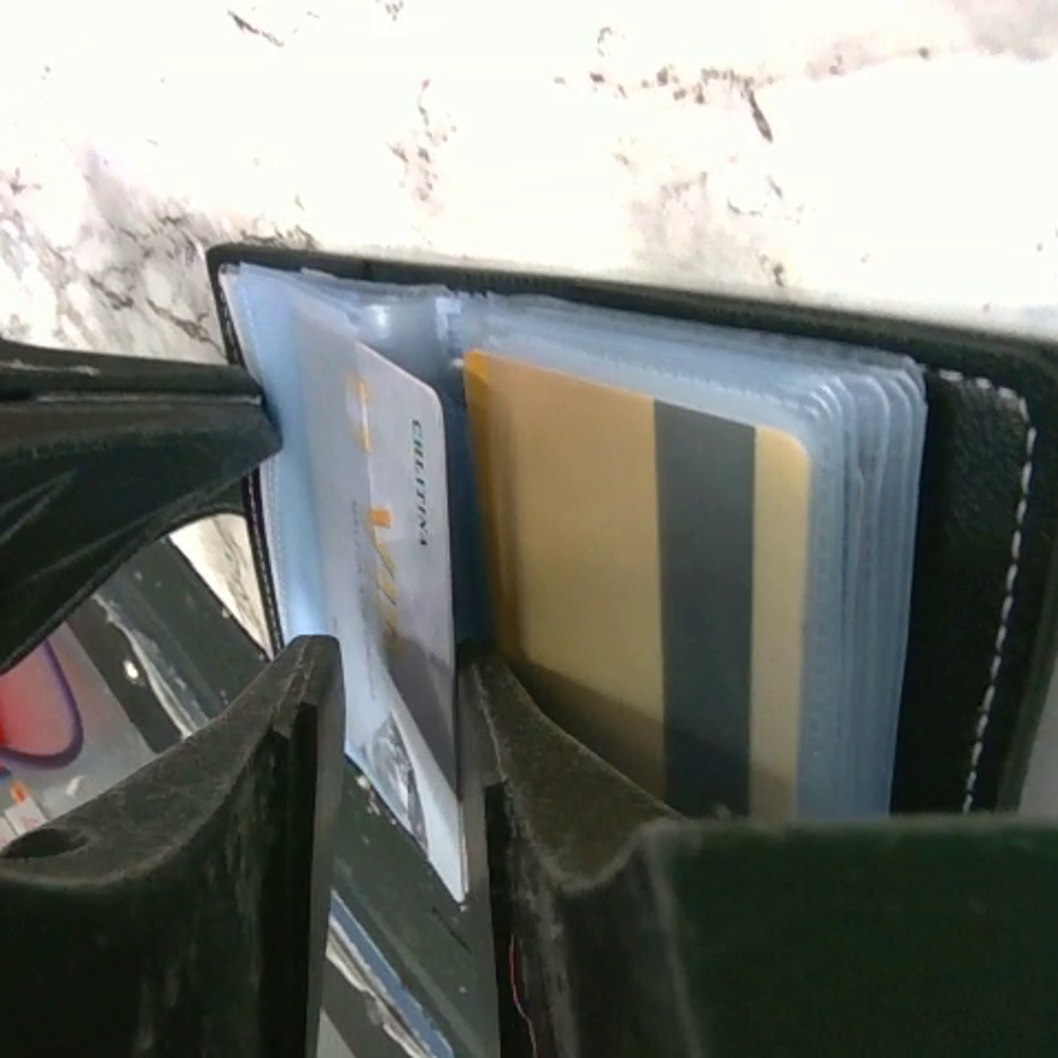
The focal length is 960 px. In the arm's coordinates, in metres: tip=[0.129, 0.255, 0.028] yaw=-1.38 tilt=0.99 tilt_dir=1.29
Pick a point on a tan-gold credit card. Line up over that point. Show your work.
Tan-gold credit card: pixel (642, 494)
Going straight down, the gripper lands at: (409, 650)
Gap right in the picture ~ 0.042 m
Gap up in the picture ~ 0.043 m
Picture right, in the arm's axes = (cos(yaw), sin(yaw)) = (cos(-1.38), sin(-1.38)) = (0.190, -0.982)
Picture up, in the arm's axes = (-sin(yaw), cos(yaw)) = (0.982, 0.190)
Move = gap right * picture right + gap up * picture up = 0.042 * (0.190, -0.982) + 0.043 * (0.982, 0.190) = (0.050, -0.033) m
New position = tip + move = (0.129, 0.255) + (0.050, -0.033) = (0.179, 0.222) m
Length of the move = sqrt(0.050**2 + (-0.033)**2) = 0.060 m
Lined up already (within 0.02 m)? 0.060 >= 0.02, so no
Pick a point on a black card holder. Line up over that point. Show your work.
Black card holder: pixel (1012, 391)
Going straight down, the gripper lands at: (409, 650)
Gap right in the picture ~ 0.072 m
Gap up in the picture ~ 0.060 m
Picture right, in the arm's axes = (cos(yaw), sin(yaw)) = (cos(-1.38), sin(-1.38)) = (0.190, -0.982)
Picture up, in the arm's axes = (-sin(yaw), cos(yaw)) = (0.982, 0.190)
Move = gap right * picture right + gap up * picture up = 0.072 * (0.190, -0.982) + 0.060 * (0.982, 0.190) = (0.073, -0.059) m
New position = tip + move = (0.129, 0.255) + (0.073, -0.059) = (0.202, 0.196) m
Length of the move = sqrt(0.073**2 + (-0.059)**2) = 0.094 m
Lined up already (within 0.02 m)? 0.094 >= 0.02, so no
